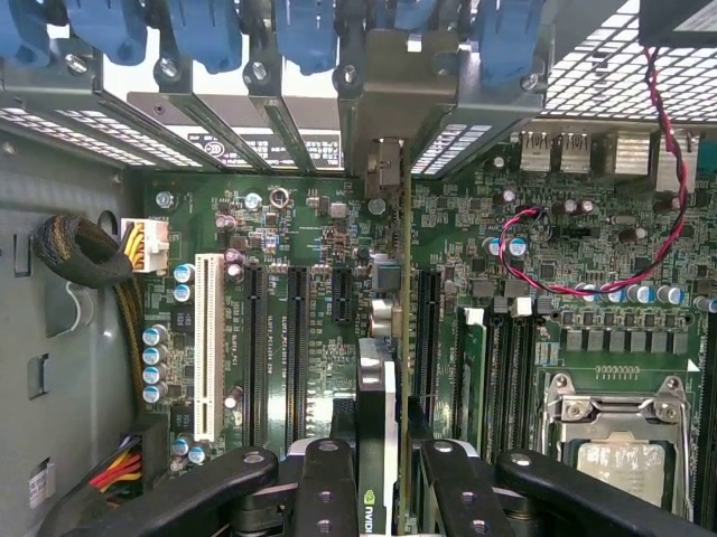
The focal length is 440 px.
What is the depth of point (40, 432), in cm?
15.6
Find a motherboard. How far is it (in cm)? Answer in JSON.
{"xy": [314, 324], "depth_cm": 21.4}
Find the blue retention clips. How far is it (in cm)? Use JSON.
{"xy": [309, 34], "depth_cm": 8.8}
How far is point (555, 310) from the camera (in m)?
0.215
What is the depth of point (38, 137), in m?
0.139
